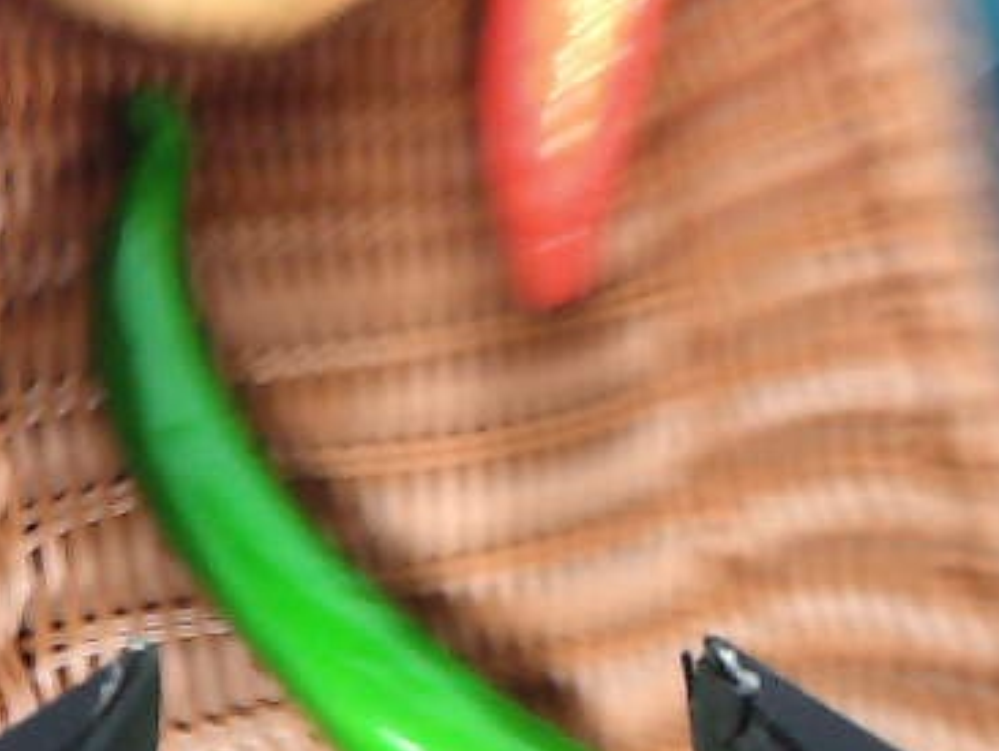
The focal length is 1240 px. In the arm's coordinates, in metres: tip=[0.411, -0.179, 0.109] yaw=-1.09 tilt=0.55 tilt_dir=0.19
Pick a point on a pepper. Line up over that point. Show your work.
Pepper: pixel (331, 626)
Where the gripper would land: (359, 668)
Offset right in the image ≈ -0.004 m
Offset up in the image ≈ 0.007 m
Image right, in the arm's axes = (cos(yaw), sin(yaw)) = (cos(-1.09), sin(-1.09)) = (0.462, -0.887)
Image up, in the arm's axes = (-sin(yaw), cos(yaw)) = (0.887, 0.462)
Move = offset right × image right + offset up × image up = -0.004 × (0.462, -0.887) + 0.007 × (0.887, 0.462) = (0.004, 0.007) m
Target = tip + move = (0.411, -0.179) + (0.004, 0.007) = (0.415, -0.172) m
Distance to move = √(0.004² + 0.007²) = 0.008 m
Lined up to begin with (within 0.02 m)? 0.008 < 0.02, so yes
